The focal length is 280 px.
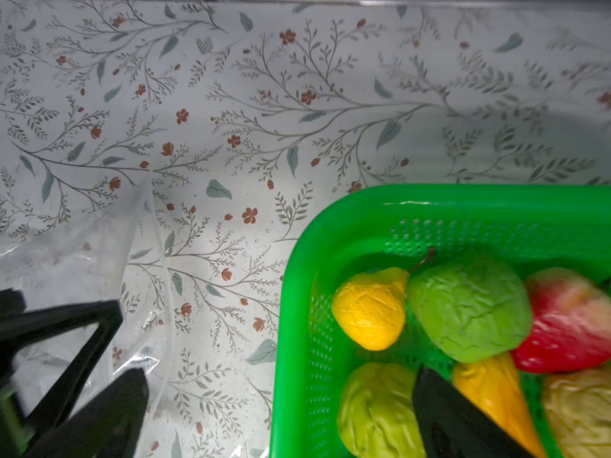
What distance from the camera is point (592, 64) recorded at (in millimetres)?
266

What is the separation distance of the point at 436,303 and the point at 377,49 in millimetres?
243

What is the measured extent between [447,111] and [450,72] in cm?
3.8

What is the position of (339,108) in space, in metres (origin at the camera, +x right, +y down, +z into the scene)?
(0.033, -0.116, 0.288)

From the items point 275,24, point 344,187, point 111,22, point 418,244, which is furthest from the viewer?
point 111,22

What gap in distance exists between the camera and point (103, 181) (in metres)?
0.309

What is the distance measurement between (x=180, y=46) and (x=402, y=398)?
1.325ft

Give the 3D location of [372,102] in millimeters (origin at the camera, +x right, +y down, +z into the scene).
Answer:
(66, -120, 285)

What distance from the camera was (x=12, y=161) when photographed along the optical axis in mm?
331

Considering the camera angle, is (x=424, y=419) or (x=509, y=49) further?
(x=509, y=49)

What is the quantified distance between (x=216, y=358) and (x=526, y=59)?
39.1 cm

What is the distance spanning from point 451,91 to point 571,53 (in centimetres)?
10.2

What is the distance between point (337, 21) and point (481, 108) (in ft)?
0.559

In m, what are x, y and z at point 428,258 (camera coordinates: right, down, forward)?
(0.094, 0.022, 0.226)

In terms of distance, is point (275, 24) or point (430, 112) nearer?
point (430, 112)

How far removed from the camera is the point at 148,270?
285mm

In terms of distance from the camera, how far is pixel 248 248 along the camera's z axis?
277mm

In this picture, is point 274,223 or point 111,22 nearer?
point 274,223

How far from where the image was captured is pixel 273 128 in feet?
0.964

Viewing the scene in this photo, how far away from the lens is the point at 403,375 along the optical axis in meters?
0.205

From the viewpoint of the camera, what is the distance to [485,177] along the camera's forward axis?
0.261 m

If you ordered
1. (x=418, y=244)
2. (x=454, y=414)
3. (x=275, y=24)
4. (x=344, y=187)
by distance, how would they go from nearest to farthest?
(x=454, y=414), (x=418, y=244), (x=344, y=187), (x=275, y=24)

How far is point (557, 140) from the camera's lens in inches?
10.21
